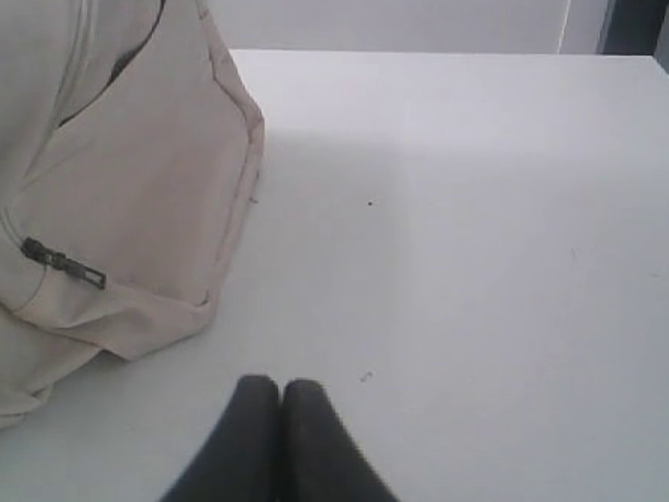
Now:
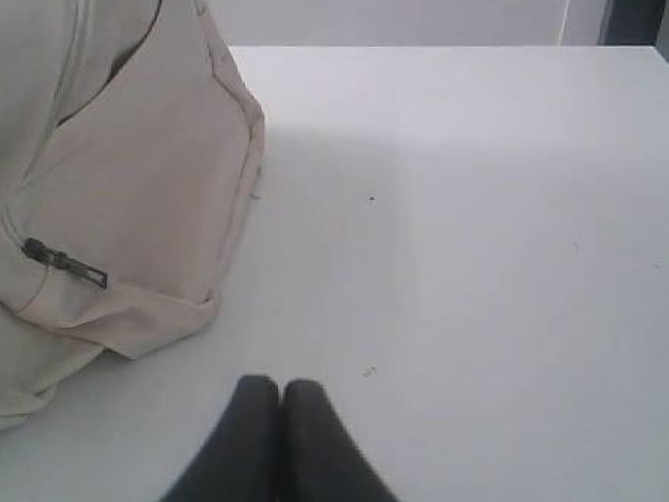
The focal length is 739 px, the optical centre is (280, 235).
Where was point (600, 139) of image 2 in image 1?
[599, 147]
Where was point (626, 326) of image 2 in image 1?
[622, 335]
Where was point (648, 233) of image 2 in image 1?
[646, 242]
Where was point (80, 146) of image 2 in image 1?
[80, 147]
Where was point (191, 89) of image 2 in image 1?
[192, 91]
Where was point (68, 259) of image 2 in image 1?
[66, 259]
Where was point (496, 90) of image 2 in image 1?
[496, 97]
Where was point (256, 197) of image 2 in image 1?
[255, 200]
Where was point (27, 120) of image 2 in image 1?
[29, 121]
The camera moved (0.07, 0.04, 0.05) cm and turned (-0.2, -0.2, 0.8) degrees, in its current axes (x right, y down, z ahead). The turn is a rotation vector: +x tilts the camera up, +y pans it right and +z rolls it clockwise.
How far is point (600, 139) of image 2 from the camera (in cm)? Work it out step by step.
Same point in image 1: (599, 147)
Lens distortion: small
Corrected for the turn = (599, 147) rotated by (0.2, 0.2, -0.8) degrees = (601, 140)
Disparity in x = 601 − 600 = 1 px, too small to triangulate
Depth ≈ 54.7 cm
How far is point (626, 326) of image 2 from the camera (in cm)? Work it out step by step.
Same point in image 1: (622, 335)
Lens distortion: small
Corrected for the turn = (622, 335) rotated by (0.2, 0.2, -0.8) degrees = (626, 328)
Disparity in y = 328 − 326 = 2 px, too small to triangulate
Depth ≈ 38.2 cm
